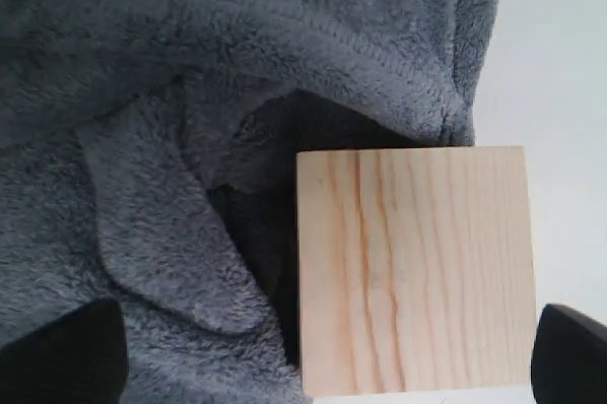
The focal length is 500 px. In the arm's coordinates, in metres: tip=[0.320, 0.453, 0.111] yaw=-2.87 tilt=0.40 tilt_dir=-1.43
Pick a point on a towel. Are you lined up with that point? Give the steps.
Towel: pixel (158, 117)
Going straight down, the gripper lands at: (321, 337)
Offset right in the picture ≈ -0.053 m
Offset up in the picture ≈ 0.069 m
Picture right, in the arm's axes = (cos(yaw), sin(yaw)) = (cos(-2.87), sin(-2.87)) = (-0.963, -0.268)
Picture up, in the arm's axes = (-sin(yaw), cos(yaw)) = (0.268, -0.963)
Move = offset right * picture right + offset up * picture up = -0.053 * (-0.963, -0.268) + 0.069 * (0.268, -0.963) = (0.070, -0.052) m
Target = tip + move = (0.320, 0.453) + (0.070, -0.052) = (0.390, 0.401) m
Length of the move = sqrt(0.070^2 + (-0.052)^2) = 0.087 m
Lined up (within 0.02 m)? 0.087 >= 0.02, so no
